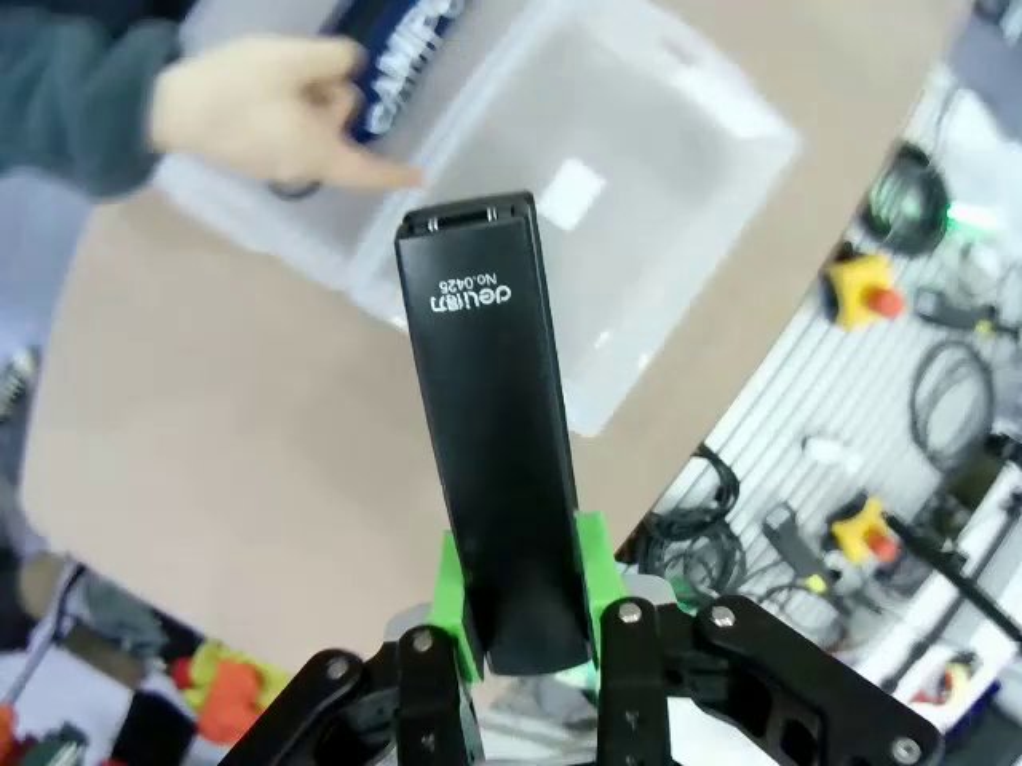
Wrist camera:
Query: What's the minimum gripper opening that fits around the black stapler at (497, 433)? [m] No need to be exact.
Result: Something like 0.03 m.
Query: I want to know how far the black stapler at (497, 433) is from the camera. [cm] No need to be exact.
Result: It's 12 cm away.
